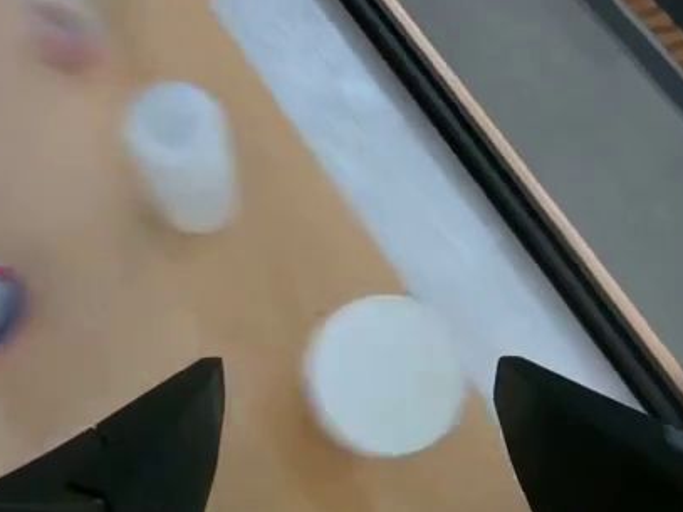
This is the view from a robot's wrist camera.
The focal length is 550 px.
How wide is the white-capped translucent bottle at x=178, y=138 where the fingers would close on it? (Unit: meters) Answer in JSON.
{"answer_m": 0.031}
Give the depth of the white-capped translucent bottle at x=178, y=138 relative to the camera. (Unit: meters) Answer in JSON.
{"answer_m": 0.172}
